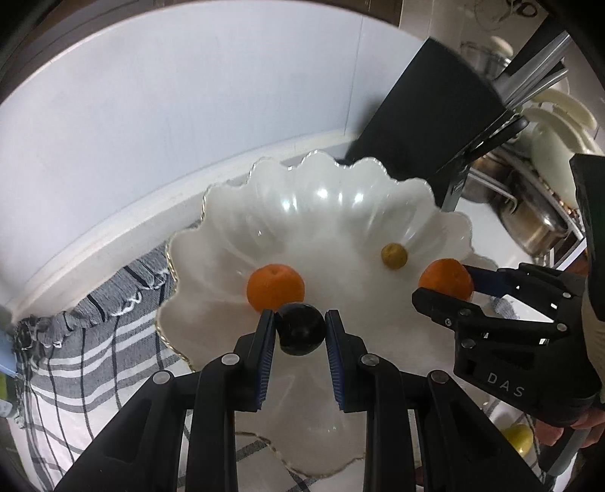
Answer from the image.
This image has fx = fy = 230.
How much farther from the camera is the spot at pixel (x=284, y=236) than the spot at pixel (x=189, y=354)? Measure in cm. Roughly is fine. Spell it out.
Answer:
eleven centimetres
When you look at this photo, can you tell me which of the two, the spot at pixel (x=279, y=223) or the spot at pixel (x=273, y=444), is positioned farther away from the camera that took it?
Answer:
the spot at pixel (x=279, y=223)
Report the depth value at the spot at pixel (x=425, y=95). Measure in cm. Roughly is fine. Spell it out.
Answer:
seventeen centimetres
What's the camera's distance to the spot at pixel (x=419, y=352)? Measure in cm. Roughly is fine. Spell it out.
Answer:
eighteen centimetres
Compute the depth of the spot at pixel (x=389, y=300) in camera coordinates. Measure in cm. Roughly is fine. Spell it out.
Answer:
twenty-one centimetres
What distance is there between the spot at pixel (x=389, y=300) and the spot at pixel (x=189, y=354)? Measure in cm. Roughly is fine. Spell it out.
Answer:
eighteen centimetres
